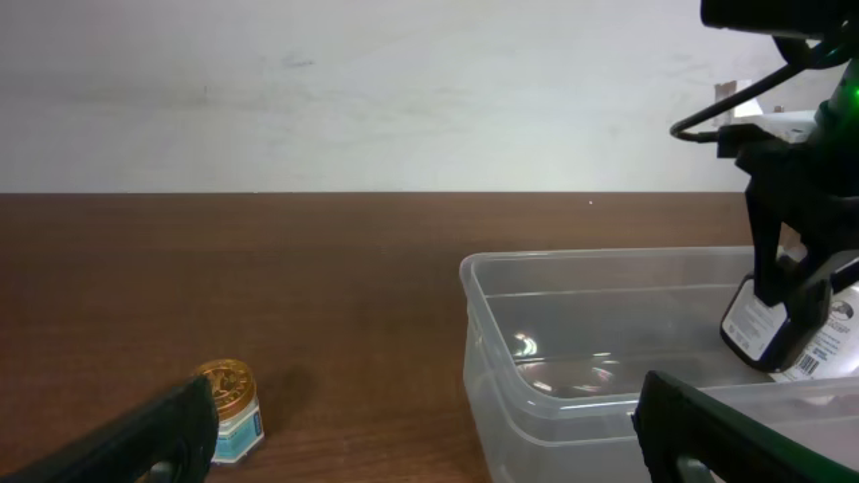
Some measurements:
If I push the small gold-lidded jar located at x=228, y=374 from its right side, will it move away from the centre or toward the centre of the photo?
Away from the centre
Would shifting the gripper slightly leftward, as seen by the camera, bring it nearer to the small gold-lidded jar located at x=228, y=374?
Yes
